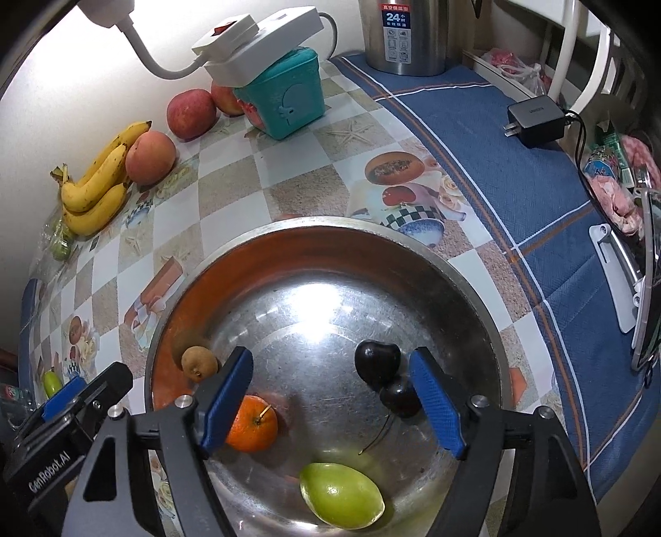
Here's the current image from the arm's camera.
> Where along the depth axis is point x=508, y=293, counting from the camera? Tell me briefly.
Somewhere near 14.5 cm.
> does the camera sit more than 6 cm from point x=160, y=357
yes
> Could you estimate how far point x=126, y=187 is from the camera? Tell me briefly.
24.7 cm or so.
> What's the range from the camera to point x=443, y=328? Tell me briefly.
Looks like 13.9 cm.
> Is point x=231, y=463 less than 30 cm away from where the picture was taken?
yes
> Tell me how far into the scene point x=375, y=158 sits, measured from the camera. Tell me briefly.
Maybe 19.9 cm.
